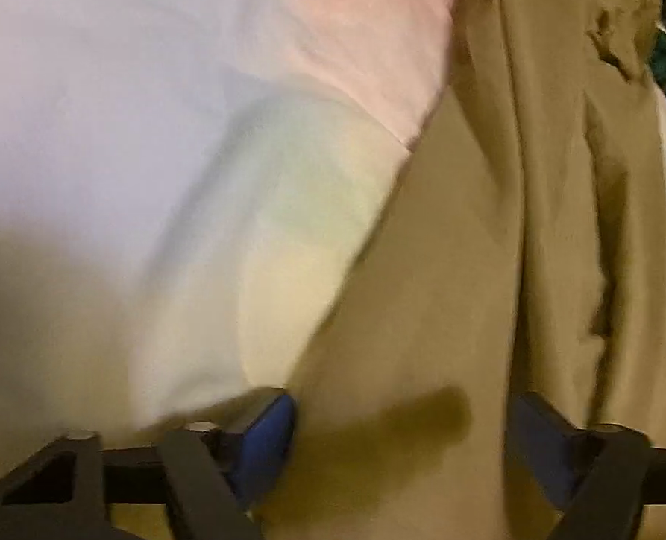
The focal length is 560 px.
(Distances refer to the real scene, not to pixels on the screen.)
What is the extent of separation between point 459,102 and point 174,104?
133 millimetres

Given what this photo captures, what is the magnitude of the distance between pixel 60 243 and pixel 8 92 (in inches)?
1.68

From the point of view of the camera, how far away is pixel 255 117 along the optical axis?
17.6cm

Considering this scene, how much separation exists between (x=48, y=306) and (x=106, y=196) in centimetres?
3.2

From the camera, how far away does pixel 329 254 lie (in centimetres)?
17.9

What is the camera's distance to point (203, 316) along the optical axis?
14.6cm

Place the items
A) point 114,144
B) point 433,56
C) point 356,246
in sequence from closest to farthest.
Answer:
point 114,144
point 356,246
point 433,56

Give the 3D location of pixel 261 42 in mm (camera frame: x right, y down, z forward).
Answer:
(-27, -81, 186)

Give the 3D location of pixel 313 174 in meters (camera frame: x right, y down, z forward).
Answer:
(-0.007, -0.032, 0.185)

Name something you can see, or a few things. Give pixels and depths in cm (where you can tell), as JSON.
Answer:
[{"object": "bed", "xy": [66, 13], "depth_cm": 13.5}, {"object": "tan trousers", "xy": [521, 199]}]

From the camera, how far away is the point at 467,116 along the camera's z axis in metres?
0.230

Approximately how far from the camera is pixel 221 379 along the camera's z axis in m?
0.145

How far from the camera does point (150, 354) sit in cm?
13.3

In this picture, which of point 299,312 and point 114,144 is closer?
point 114,144

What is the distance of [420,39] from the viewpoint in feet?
0.825

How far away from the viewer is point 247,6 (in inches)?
7.34

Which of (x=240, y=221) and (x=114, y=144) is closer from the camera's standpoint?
(x=114, y=144)

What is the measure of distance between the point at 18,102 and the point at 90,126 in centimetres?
2.2
